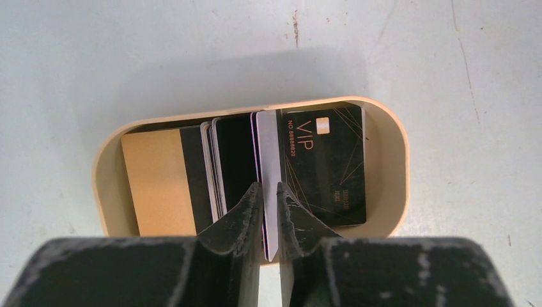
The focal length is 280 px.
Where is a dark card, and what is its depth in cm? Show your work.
Location: (322, 132)
Endpoints: (285, 169), (363, 165)
Size in pixels = sqrt((363 - 285)**2 + (169 - 165)**2) = 78 px
Physical size ~ 5.2 cm
Depth = focal length * physical size / size in pixels = 280 * 5.2 / 78 = 18.7 cm
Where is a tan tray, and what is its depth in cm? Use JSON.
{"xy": [387, 142], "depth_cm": 18.8}
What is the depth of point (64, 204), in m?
0.203
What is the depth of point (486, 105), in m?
0.208
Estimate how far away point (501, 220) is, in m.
0.229
